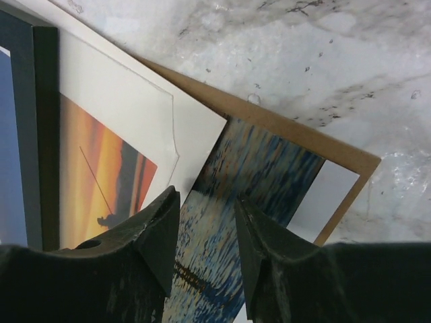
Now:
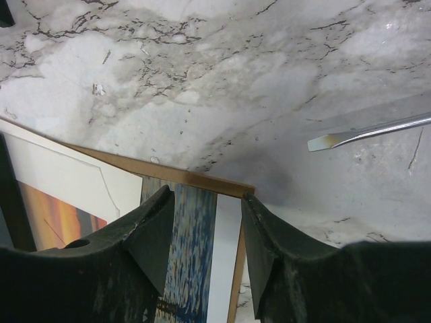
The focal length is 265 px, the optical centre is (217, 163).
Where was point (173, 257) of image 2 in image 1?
[229, 226]
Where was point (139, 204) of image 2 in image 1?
[210, 152]
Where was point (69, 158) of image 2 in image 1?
[137, 76]
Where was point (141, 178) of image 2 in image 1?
[224, 120]
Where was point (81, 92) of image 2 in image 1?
out of view
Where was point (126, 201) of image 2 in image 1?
[192, 146]
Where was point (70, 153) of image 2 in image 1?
[140, 70]
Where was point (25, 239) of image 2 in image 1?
[50, 165]
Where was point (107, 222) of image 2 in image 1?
[159, 166]
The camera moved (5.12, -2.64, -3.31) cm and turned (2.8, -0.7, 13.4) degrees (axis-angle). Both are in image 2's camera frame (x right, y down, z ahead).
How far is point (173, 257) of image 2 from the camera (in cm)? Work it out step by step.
Match in image 1: (229, 226)
Lens distortion: small
Corrected for the turn = (229, 226) rotated by (-2.8, 0.7, -13.4) degrees = (248, 235)
Shift in x = 248 - 173 = 75 px
Pixels from centre = 248 - 217 = 31 px
Depth = (focal length * move right - pixels from centre * move ahead) / shift = (265 * 5.12 - 31 * (-3.31)) / 75 = (1356.8 - (-102.61)) / 75 = 1459.41 / 75 = 19.5 cm
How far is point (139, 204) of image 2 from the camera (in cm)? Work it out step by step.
Match in image 1: (210, 152)
Lens distortion: small
Corrected for the turn = (210, 152) rotated by (-2.8, 0.7, -13.4) degrees = (212, 166)
Shift in x = 212 - 139 = 73 px
Pixels from centre = 212 - 217 = -5 px
Depth = (focal length * move right - pixels from centre * move ahead) / shift = (265 * 5.12 - (-5) * (-3.31)) / 73 = (1356.8 - 16.55) / 73 = 1340.25 / 73 = 18.4 cm
